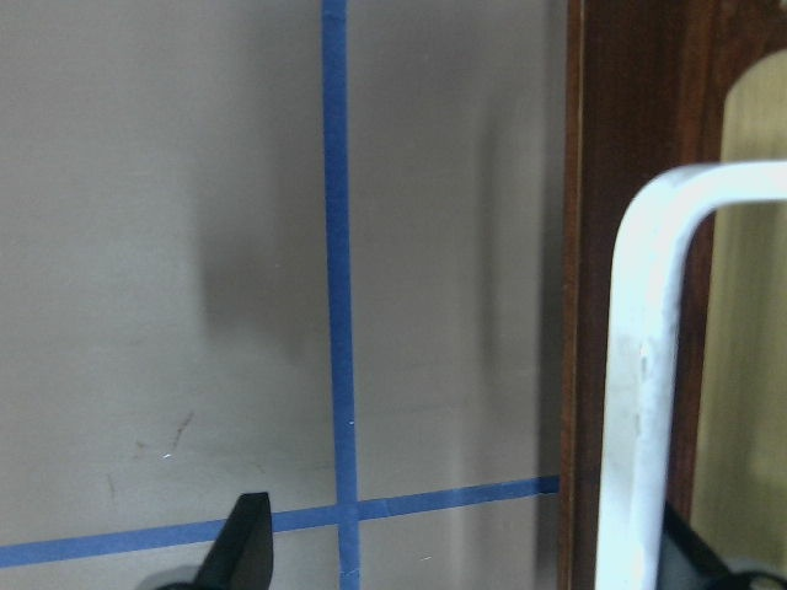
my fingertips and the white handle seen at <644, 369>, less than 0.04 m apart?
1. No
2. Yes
1
